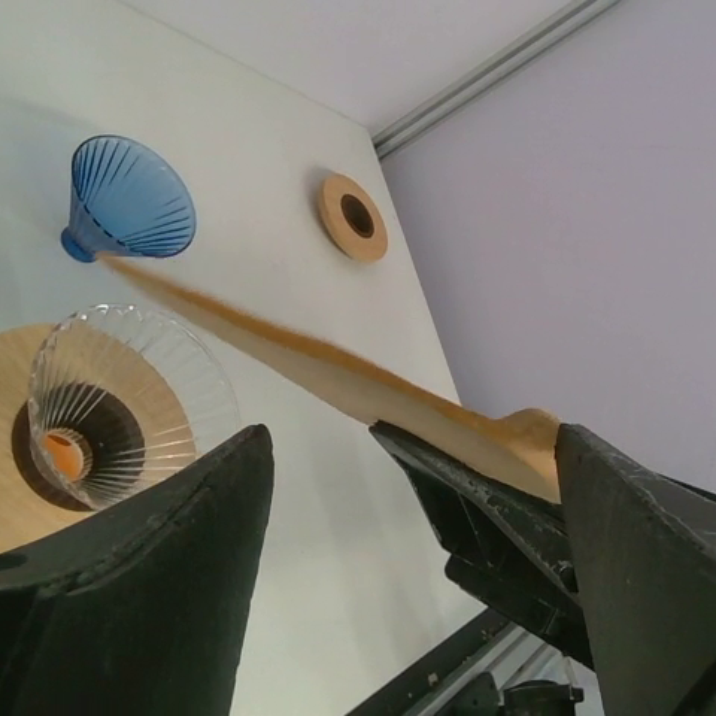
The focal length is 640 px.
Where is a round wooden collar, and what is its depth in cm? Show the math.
Pixel: (354, 224)
Opposite edges: (327, 178), (376, 260)
Size in the image = √((376 − 327)² + (260 − 178)²) = 96 px
Actual size ≈ 11.7 cm
Depth = focal length × actual size ÷ size in the image = 640 × 11.7 ÷ 96 = 78.0 cm
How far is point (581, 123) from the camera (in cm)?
87.9
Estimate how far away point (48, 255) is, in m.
0.470
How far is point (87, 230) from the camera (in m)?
0.438
